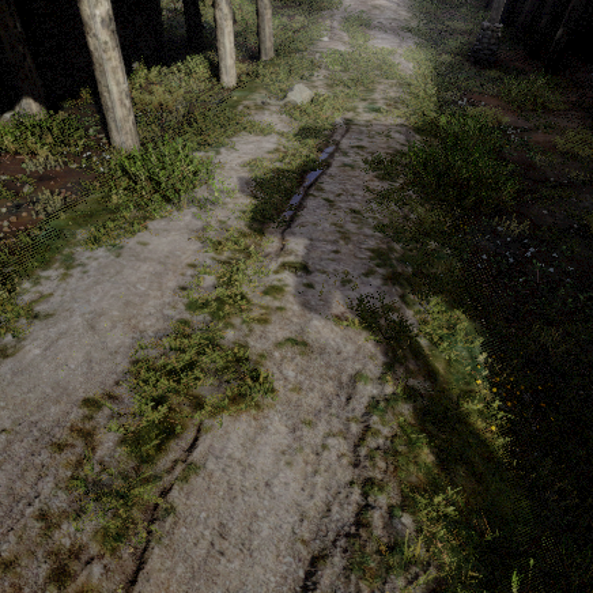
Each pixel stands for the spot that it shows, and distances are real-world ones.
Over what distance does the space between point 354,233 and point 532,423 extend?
2.82 m

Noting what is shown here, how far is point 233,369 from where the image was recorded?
3.71m

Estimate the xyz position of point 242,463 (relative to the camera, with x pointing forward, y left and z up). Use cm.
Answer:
(318, 36, -111)

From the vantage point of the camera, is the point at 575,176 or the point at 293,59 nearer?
the point at 575,176

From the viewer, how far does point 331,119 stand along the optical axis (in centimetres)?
824

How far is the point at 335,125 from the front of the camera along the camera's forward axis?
827 centimetres

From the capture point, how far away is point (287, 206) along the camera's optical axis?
19.3 feet

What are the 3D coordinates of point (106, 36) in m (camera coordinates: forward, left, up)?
(5.93, 2.70, 3.72)

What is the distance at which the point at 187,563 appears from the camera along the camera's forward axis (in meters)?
2.73

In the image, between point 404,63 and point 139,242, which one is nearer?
point 139,242

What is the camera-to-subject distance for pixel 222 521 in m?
2.90

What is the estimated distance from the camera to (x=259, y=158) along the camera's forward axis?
668 centimetres

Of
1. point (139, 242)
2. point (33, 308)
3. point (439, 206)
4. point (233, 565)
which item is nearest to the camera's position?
point (233, 565)

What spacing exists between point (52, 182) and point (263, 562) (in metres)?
5.66

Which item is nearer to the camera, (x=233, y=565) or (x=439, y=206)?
(x=233, y=565)

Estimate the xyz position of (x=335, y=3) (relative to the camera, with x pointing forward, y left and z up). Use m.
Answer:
(17.46, -1.69, 12.80)

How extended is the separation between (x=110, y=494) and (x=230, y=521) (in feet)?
2.56

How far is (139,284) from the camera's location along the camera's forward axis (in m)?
4.39

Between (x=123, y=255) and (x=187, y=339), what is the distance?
1.47 metres

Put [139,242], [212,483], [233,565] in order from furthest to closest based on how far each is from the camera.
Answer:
1. [139,242]
2. [212,483]
3. [233,565]

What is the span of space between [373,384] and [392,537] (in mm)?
1118

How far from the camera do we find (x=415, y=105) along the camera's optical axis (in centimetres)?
951

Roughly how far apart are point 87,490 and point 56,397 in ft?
2.59
